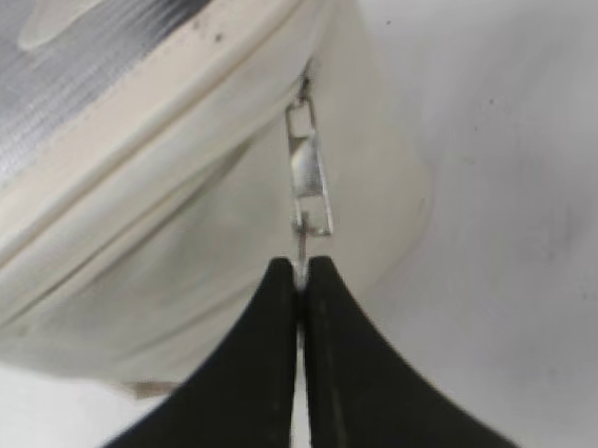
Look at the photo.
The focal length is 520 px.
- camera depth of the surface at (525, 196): 8.1 in.
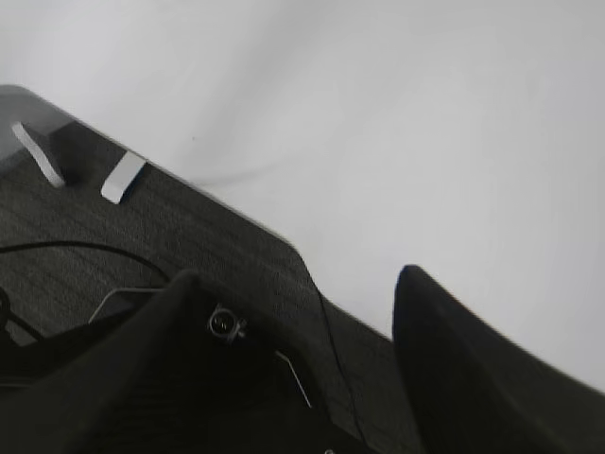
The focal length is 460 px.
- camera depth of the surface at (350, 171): 17.8 in.
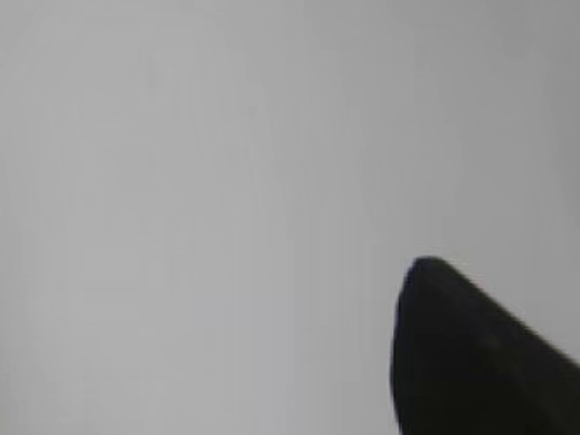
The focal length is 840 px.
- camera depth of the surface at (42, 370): 14.0 in.
